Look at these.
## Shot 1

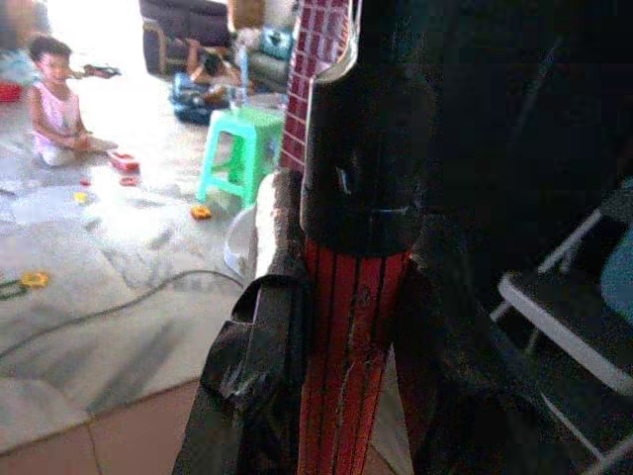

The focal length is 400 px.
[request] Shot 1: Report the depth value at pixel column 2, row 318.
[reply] approximately 112.2 cm
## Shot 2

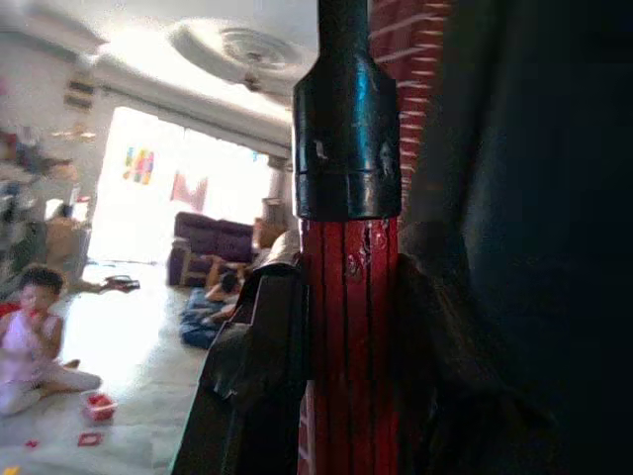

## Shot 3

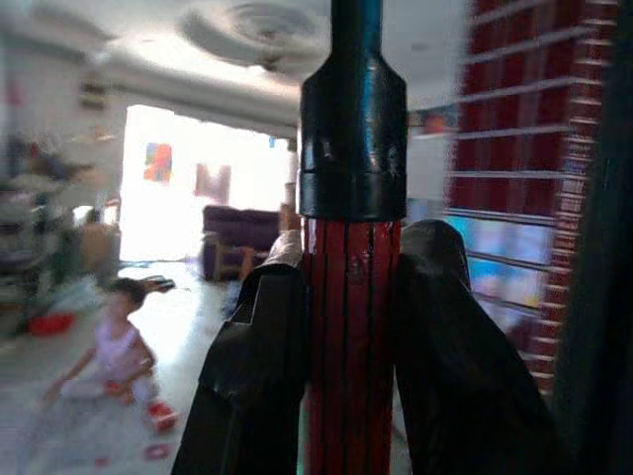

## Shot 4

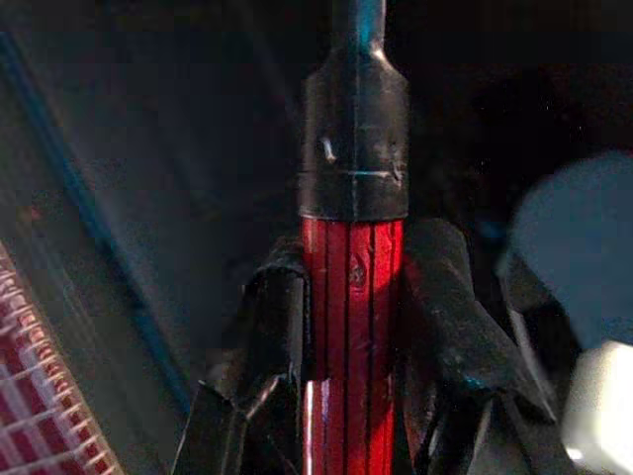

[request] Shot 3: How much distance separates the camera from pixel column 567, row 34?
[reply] approximately 41.6 cm
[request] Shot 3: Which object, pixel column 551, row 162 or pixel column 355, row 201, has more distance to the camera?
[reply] pixel column 551, row 162
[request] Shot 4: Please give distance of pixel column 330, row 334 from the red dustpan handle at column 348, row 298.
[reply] approximately 0.9 cm
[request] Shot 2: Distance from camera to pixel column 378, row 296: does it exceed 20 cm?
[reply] no
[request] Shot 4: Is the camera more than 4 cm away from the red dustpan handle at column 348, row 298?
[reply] yes
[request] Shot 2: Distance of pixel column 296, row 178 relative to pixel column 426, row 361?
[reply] approximately 4.4 cm
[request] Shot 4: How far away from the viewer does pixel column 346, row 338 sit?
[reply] approximately 8.1 cm
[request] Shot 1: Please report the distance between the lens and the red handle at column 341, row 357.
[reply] approximately 8.3 cm
